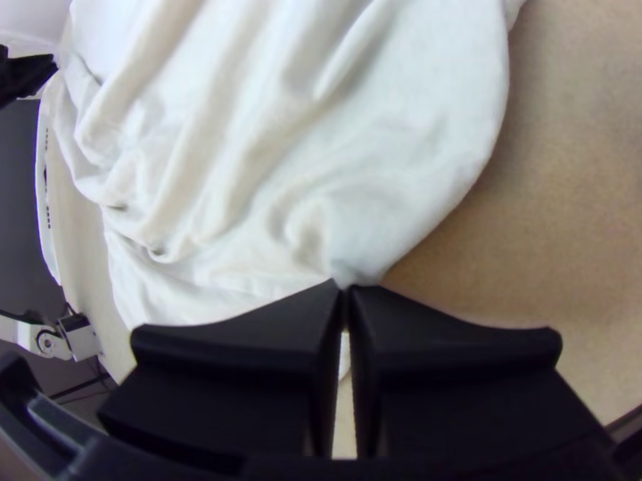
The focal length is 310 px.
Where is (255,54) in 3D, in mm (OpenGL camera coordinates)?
(-28, 74, -105)

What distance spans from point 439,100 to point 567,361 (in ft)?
0.34

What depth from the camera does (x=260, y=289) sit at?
129 millimetres

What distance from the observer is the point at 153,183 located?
152 mm

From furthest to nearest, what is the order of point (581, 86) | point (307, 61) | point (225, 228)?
point (225, 228) → point (307, 61) → point (581, 86)

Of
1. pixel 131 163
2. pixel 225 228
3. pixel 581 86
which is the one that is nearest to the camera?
pixel 581 86

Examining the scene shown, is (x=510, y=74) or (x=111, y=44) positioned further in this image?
(x=111, y=44)

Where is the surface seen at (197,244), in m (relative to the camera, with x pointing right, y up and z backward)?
(-0.061, -0.003, -0.143)

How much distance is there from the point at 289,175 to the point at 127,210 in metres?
0.14

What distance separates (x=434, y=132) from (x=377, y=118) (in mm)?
19

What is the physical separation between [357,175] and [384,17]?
5.4cm

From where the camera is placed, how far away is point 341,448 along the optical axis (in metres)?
0.14

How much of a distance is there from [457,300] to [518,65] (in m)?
0.08

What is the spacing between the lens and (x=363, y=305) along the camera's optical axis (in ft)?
0.24

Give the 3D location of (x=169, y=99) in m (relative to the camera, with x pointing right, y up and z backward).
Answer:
(-0.085, 0.074, -0.141)

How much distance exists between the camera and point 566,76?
59mm

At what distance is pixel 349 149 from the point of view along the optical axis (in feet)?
0.32

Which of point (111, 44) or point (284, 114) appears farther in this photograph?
point (111, 44)

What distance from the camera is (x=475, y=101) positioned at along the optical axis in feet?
0.23

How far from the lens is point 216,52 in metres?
0.11

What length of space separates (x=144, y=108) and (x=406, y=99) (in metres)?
0.15

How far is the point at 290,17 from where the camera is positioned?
0.286 ft
